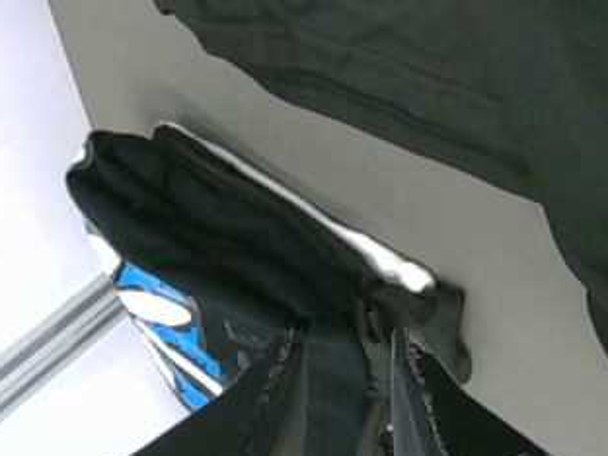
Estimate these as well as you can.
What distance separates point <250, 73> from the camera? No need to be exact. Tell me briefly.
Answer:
Somewhere near 363 millimetres.
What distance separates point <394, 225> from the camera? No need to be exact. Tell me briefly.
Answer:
Somewhere near 381 millimetres.
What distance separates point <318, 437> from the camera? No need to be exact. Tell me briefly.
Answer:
Somewhere near 470 millimetres.
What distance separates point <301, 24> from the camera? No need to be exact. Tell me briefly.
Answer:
Somewhere near 331 millimetres.
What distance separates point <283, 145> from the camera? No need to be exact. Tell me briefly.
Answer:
Somewhere near 406 millimetres.
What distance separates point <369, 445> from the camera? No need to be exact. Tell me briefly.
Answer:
Somewhere near 487 millimetres.
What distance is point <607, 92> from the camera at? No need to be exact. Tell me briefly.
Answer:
240 millimetres, roughly.
